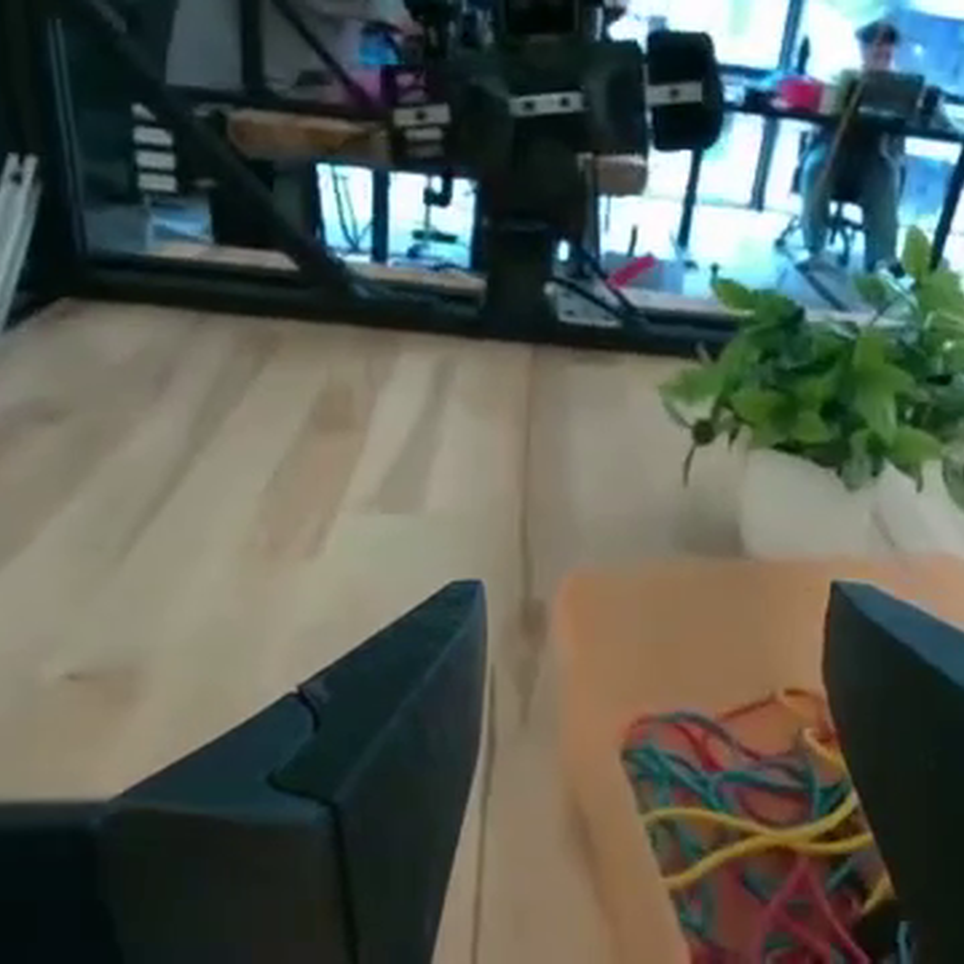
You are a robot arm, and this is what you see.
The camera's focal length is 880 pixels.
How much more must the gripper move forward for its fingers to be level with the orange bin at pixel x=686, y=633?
Approximately 20.9 cm
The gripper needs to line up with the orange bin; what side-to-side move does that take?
2.8 cm to the right
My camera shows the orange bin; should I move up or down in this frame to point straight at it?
Down
